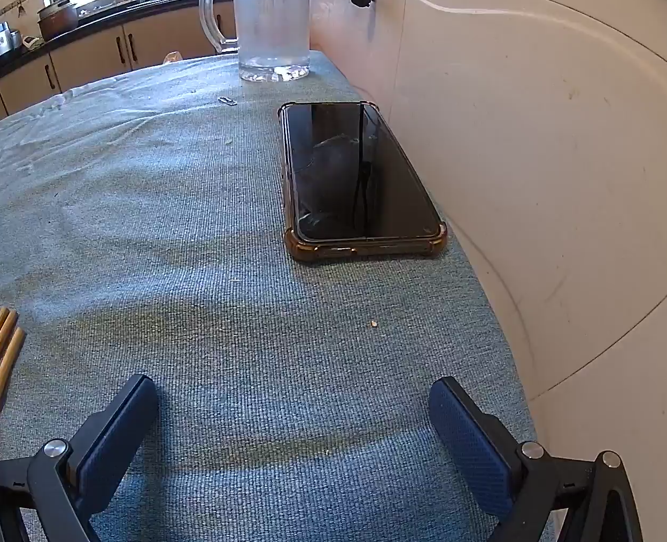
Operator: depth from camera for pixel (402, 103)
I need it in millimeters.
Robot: 426 millimeters.
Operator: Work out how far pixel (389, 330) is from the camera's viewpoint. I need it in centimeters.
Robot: 13 centimeters.
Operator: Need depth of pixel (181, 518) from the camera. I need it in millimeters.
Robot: 76 millimeters.
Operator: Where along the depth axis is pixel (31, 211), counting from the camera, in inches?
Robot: 6 inches.
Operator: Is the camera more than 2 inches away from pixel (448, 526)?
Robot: Yes.
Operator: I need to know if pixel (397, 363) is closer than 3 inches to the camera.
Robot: No.
